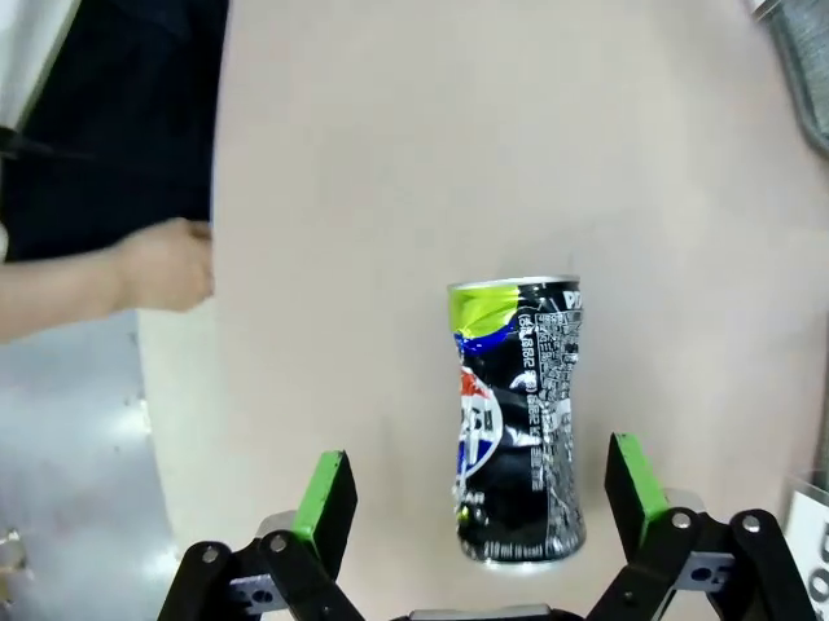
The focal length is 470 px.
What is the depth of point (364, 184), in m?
0.21
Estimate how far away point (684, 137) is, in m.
0.17
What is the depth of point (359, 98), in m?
0.21
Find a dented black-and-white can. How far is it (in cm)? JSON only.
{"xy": [518, 419], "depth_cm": 14.9}
